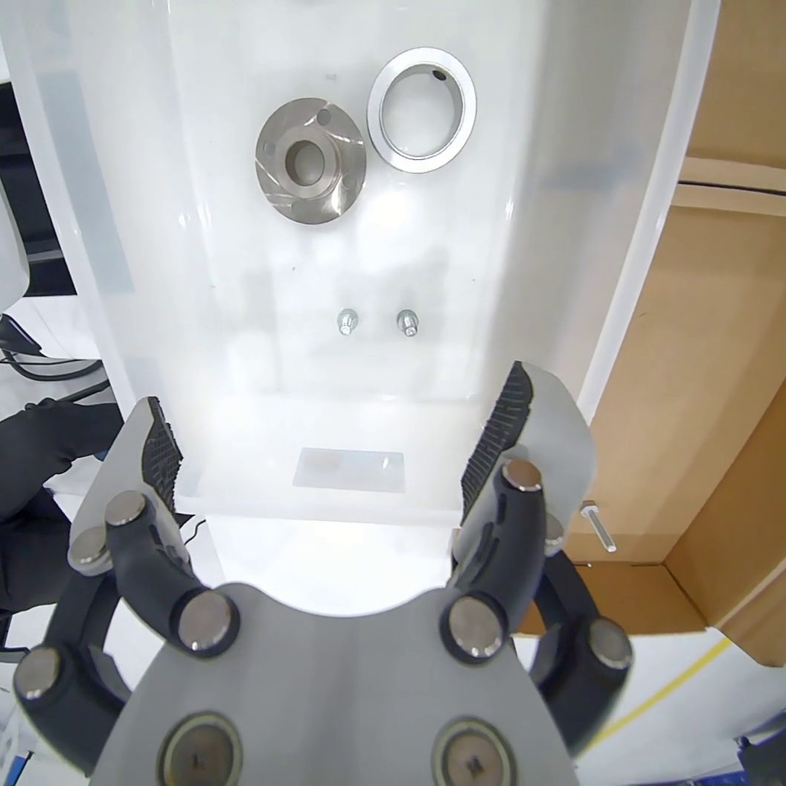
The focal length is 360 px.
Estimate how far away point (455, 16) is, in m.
0.147
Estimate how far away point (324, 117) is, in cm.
16.4
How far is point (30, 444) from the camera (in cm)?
71.5
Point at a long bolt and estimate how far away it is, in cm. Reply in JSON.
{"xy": [599, 525], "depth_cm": 27.2}
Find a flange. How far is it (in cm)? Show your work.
Pixel: (310, 161)
Edges: (255, 160), (365, 160)
Span in pixels = 365 - 255 = 110 px
Real span ~ 5.4 cm
Distance = focal length * real span / span in pixels = 360 * 5.4 / 110 = 17.7 cm
